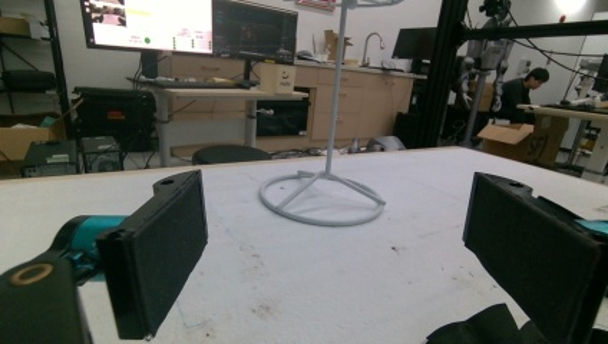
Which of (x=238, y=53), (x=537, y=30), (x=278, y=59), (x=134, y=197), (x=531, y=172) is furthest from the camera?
(x=278, y=59)

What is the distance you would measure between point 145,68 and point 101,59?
129.5 cm

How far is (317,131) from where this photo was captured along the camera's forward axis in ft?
10.427

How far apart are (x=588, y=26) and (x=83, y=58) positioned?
308.2 cm

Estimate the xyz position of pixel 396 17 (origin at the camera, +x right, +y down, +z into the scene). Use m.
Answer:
(0.991, -1.663, 3.336)

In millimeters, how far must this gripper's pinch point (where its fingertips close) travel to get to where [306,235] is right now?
163

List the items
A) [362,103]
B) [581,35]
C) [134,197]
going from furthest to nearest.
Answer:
[362,103] → [581,35] → [134,197]

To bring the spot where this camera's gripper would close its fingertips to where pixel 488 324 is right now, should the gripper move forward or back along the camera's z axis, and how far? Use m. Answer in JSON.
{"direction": "forward", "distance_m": 0.048}

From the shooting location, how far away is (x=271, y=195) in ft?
1.138

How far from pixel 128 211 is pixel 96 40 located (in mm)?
1421

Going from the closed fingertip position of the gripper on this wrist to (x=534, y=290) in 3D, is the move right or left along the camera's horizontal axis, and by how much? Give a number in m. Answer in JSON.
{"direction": "right", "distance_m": 0.041}

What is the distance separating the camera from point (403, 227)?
0.990 ft

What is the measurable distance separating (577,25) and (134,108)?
8.705ft

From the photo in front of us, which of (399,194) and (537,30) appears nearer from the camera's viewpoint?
(399,194)

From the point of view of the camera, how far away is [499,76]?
3.222 m

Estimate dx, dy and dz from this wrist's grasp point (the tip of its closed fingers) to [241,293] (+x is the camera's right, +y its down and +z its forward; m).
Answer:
(-0.049, 0.068, 0.081)

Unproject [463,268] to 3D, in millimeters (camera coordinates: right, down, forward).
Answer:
(125, 76, 242)

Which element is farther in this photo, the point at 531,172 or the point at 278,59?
the point at 278,59

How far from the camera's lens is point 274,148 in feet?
9.784

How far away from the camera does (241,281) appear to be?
205 mm

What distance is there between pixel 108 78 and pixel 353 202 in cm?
292.0

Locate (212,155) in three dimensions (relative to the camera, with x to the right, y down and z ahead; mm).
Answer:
(-363, -66, 1236)

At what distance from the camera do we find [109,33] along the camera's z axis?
1.357m

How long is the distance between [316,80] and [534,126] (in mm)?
1774

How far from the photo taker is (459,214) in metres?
0.344

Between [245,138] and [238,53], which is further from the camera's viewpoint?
[245,138]

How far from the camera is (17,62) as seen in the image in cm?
234.7
